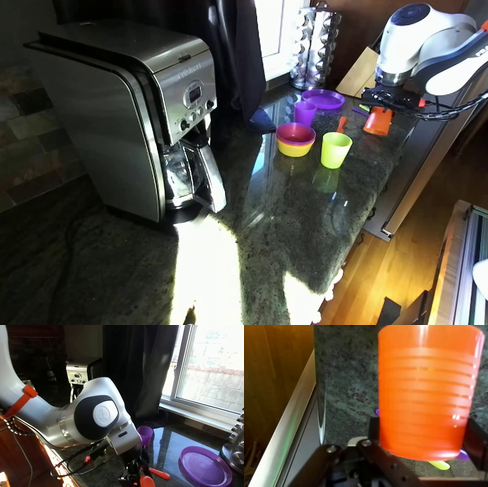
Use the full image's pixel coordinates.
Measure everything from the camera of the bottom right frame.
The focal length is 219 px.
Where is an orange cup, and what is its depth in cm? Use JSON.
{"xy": [426, 388], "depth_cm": 12.7}
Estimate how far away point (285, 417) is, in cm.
62.3
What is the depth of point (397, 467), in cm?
9.4
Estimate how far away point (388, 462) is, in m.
0.098
